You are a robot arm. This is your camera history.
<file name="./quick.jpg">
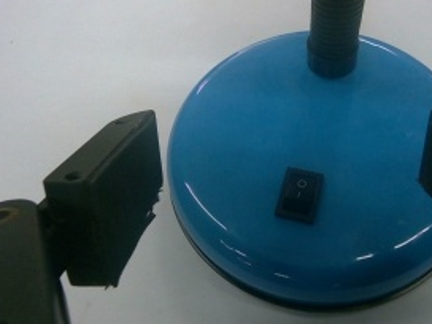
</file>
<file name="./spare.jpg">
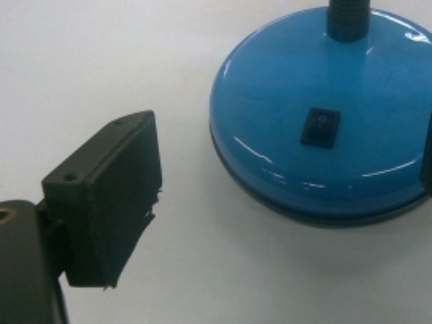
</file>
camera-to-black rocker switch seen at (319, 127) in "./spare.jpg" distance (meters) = 0.164
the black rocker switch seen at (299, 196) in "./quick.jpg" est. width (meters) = 0.015
